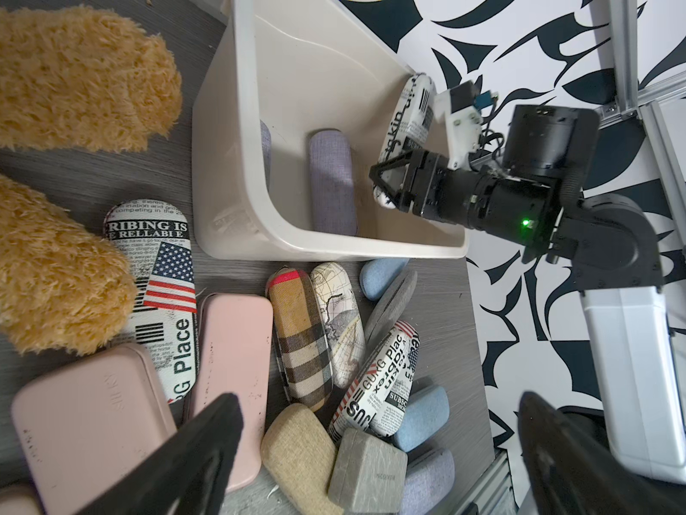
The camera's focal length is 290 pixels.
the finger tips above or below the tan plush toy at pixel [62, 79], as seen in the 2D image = below
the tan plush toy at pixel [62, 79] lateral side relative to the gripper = left
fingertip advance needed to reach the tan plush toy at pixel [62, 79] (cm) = 10.8
